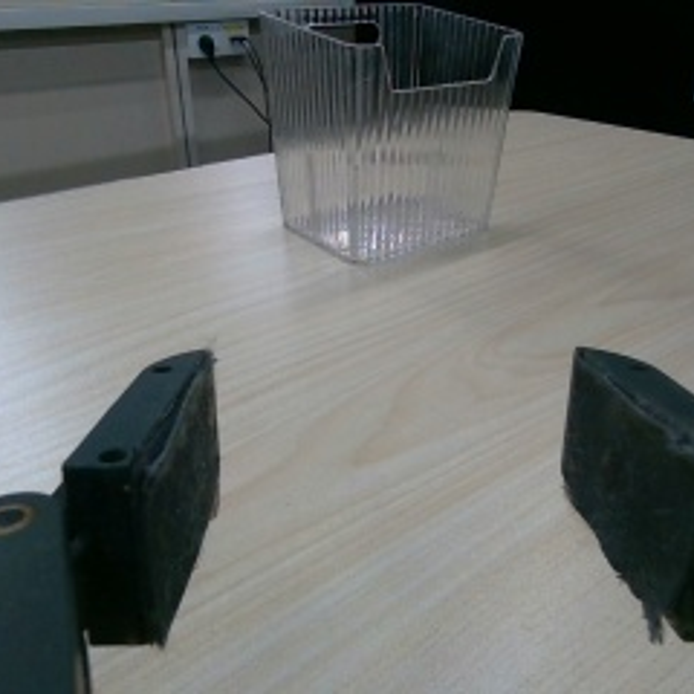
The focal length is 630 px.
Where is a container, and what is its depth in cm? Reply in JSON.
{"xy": [397, 108], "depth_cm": 29.3}
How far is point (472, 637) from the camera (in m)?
0.146
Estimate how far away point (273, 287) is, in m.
0.307
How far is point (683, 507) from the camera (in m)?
0.073
